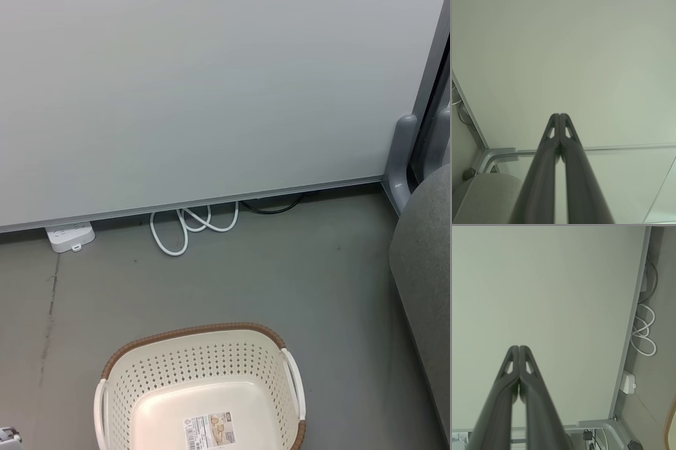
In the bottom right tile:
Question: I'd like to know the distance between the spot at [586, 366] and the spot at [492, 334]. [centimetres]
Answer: approx. 42.5cm

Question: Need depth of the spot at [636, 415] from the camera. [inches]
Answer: approx. 34.9in

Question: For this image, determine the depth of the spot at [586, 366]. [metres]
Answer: approx. 0.804m

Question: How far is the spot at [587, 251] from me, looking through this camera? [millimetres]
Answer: approx. 614mm

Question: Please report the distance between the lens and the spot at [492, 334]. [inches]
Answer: approx. 25.3in

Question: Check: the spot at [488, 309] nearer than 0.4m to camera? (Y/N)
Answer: N

